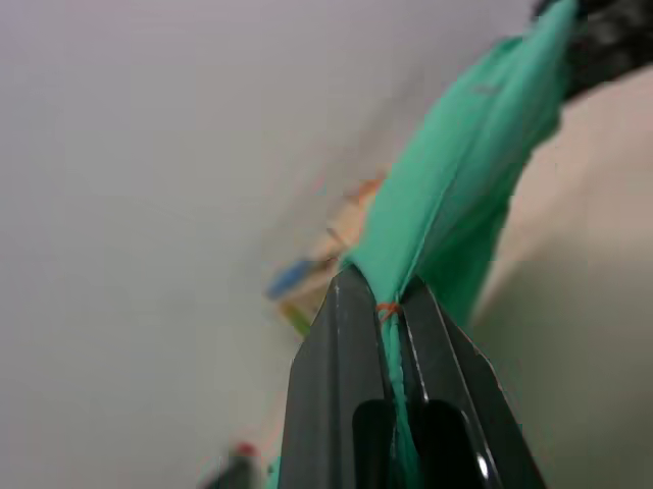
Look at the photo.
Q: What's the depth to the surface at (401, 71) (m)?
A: Roughly 0.813 m.
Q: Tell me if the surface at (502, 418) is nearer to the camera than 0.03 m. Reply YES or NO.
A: NO.
